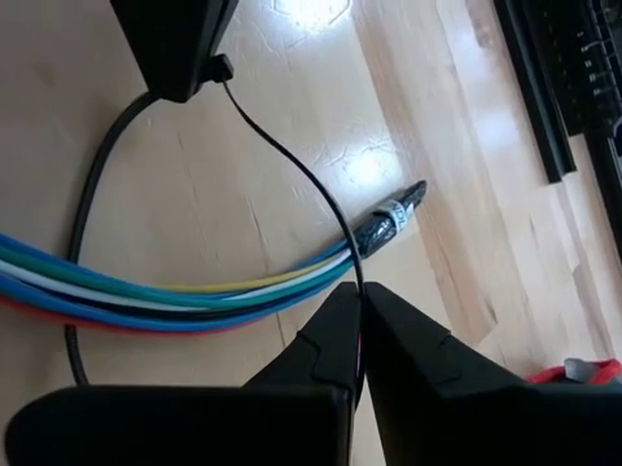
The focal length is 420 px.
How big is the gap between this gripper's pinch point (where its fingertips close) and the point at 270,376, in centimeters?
5.2

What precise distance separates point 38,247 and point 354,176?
4.77 inches

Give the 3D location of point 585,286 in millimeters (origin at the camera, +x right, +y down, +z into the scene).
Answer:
(239, 47, 352)

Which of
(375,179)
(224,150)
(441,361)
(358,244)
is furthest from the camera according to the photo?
(375,179)

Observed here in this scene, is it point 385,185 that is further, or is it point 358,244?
point 385,185

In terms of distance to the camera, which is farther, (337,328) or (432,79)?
(432,79)

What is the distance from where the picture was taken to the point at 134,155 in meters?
0.124

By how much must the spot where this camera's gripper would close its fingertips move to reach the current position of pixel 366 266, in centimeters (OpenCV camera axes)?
(0.8, -0.4, 7.1)

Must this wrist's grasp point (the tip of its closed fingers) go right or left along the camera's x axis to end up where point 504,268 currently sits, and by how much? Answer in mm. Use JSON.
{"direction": "right", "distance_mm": 108}

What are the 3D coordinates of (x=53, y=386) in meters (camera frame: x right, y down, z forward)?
(-0.061, 0.037, 0.102)

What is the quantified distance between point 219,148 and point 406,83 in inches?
5.05

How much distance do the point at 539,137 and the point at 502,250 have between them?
0.133 metres

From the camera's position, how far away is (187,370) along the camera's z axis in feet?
0.402

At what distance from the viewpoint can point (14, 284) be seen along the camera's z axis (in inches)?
3.56

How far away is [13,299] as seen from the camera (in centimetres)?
9.2

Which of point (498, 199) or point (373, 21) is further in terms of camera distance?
point (498, 199)

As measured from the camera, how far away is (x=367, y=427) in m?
0.162

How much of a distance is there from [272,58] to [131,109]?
65 mm

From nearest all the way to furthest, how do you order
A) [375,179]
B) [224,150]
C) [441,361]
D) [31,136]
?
[441,361], [31,136], [224,150], [375,179]

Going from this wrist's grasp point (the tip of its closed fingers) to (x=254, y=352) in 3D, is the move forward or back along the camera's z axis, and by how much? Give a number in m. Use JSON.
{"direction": "forward", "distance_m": 0.029}

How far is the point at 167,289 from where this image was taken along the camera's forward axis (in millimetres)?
123

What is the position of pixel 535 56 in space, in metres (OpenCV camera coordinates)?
(0.196, -0.154, 0.353)

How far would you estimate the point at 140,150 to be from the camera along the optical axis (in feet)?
0.413

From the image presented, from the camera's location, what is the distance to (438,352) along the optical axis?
0.217ft

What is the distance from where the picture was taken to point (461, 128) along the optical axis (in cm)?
25.9

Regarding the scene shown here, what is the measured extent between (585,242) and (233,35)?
1.188 feet

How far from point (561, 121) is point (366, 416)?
0.337 metres
